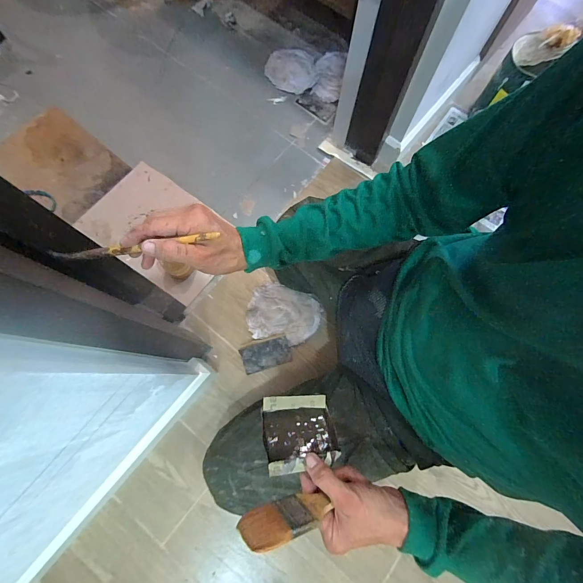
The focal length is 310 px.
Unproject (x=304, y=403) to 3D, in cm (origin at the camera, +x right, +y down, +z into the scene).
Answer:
(1.7, 14.1, 39.2)

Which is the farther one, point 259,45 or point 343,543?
point 259,45

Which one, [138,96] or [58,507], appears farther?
[138,96]

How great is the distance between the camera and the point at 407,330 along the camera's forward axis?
43.4 centimetres

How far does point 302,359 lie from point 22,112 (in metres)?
1.134

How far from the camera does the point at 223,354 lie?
0.770 meters

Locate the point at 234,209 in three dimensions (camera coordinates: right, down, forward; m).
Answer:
(-0.163, -0.236, 0.891)

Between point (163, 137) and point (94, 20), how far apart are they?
0.530 metres

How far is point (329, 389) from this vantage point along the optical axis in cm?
53.5

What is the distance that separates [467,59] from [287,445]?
1.226 m

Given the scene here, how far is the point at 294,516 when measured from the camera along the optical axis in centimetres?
31.4

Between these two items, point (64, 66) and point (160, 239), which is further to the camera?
point (64, 66)

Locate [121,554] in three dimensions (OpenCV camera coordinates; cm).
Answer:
(-35.6, 55.1, 65.2)

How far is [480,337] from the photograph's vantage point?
327 millimetres

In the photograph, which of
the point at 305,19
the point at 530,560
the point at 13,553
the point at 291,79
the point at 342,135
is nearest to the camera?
the point at 530,560

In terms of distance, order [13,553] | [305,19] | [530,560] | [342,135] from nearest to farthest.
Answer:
1. [530,560]
2. [13,553]
3. [342,135]
4. [305,19]

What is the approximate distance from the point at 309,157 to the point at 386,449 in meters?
0.806

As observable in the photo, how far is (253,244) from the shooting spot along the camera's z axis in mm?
371

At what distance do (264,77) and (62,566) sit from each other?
4.545 ft

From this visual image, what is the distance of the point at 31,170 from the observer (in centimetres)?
88.7

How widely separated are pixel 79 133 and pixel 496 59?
4.474 ft

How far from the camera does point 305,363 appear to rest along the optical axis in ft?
2.525

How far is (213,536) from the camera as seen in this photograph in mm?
669
